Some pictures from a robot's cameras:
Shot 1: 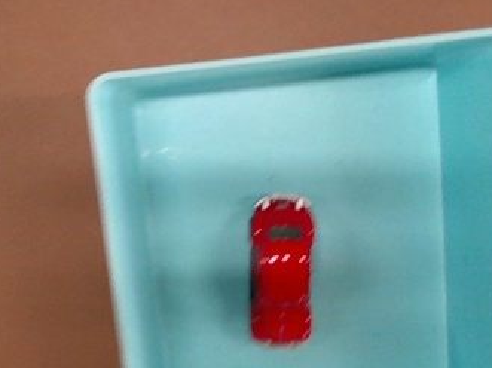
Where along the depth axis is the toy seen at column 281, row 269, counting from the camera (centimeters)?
40.5 cm
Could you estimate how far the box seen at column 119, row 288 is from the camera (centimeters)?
33.9 cm
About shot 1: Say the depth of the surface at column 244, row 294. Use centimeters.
44.3 cm
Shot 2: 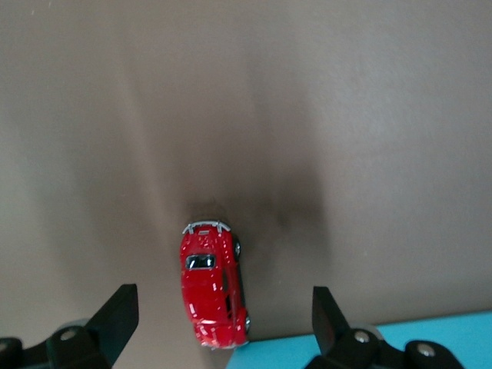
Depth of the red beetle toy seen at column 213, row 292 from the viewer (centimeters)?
22.3 cm
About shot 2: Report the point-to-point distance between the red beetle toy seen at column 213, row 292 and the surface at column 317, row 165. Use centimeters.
12.3 cm
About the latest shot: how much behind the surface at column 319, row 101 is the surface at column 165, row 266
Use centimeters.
5.4 cm
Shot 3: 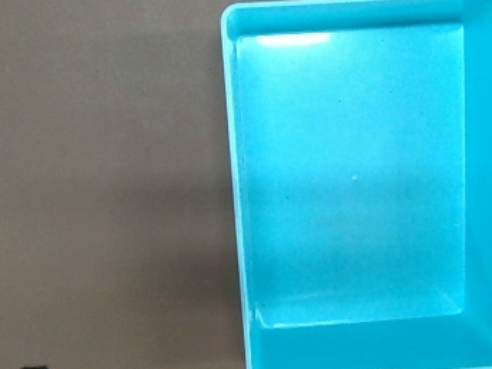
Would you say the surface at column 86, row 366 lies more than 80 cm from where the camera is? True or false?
False
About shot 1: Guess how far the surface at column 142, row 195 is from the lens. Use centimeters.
42.3 cm
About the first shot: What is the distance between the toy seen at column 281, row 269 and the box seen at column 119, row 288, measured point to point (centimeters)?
12.0 cm
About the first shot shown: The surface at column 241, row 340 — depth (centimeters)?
44.8 cm
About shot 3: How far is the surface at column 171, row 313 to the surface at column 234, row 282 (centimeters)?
7.2 cm
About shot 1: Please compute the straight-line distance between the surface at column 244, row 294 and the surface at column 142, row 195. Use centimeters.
11.0 cm
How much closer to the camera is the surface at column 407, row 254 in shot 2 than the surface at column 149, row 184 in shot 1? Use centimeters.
20.7 cm
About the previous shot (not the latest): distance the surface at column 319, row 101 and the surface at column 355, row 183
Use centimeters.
6.5 cm
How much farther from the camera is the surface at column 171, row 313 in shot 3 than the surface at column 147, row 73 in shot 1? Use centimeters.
23.5 cm
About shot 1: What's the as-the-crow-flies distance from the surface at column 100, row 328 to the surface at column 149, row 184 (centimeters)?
12.2 cm
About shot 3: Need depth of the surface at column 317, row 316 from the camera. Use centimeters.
56.5 cm
